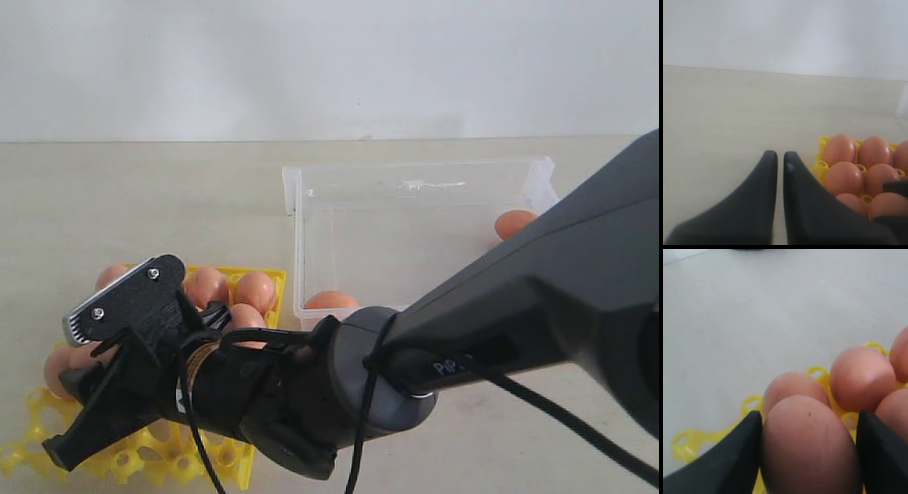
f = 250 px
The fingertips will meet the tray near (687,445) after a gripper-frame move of eight centimetres left, three centimetres down and three centimetres forward.
